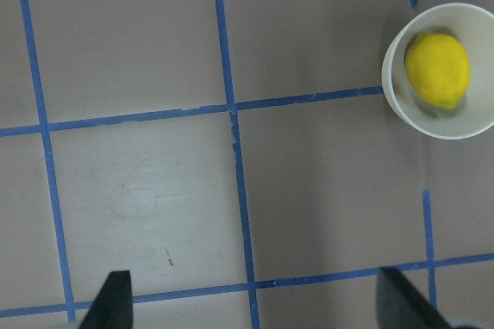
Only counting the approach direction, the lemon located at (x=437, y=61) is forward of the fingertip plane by 0.309 m.
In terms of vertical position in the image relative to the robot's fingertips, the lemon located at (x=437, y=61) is further up.
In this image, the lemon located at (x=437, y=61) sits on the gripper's right.
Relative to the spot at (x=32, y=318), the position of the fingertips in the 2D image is higher.
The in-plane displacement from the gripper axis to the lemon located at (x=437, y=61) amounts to 0.232 m to the right and 0.106 m up.
